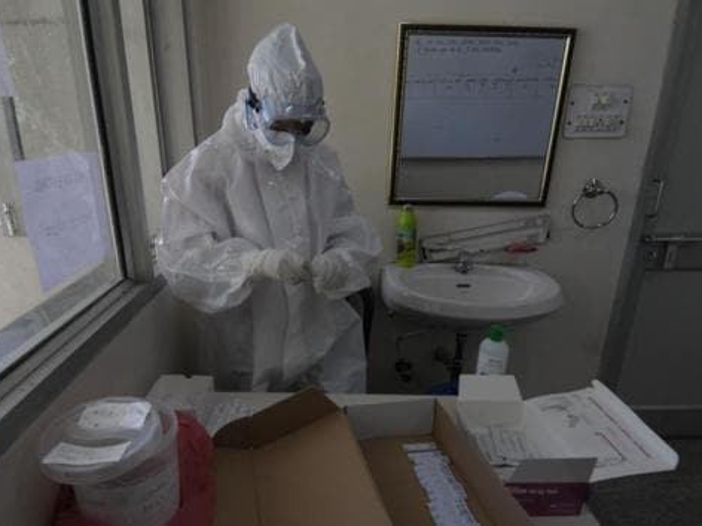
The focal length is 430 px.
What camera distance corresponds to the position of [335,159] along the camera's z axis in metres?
1.23

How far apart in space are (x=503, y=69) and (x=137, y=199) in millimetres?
1257

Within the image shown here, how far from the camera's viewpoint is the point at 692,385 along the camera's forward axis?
201 cm

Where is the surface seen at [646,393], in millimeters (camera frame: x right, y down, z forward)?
(1321, 585, 2014)

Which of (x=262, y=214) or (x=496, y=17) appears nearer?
(x=262, y=214)

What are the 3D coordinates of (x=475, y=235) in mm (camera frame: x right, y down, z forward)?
(470, -105, 1675)

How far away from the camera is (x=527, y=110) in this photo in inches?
61.0

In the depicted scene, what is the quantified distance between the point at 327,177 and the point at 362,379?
569mm

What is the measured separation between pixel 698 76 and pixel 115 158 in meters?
1.91

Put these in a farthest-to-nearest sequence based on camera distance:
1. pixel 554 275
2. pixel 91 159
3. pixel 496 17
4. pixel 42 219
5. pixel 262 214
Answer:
pixel 554 275 → pixel 496 17 → pixel 262 214 → pixel 91 159 → pixel 42 219

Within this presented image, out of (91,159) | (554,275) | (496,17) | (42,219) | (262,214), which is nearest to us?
(42,219)

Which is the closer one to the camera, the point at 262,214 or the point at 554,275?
the point at 262,214

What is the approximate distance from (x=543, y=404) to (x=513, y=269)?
886 millimetres

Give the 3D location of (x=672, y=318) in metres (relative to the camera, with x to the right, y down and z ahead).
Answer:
(1.36, 0.24, 1.90)

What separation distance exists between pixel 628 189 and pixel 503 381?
1149 millimetres

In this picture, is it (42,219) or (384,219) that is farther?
(384,219)

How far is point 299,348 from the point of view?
1109mm

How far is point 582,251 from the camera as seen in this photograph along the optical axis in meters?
1.71

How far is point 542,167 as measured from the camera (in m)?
1.61

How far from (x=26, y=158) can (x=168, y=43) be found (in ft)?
2.55

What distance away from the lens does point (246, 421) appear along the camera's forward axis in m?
0.73

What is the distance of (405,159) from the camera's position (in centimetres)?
158

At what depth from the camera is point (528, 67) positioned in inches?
59.2
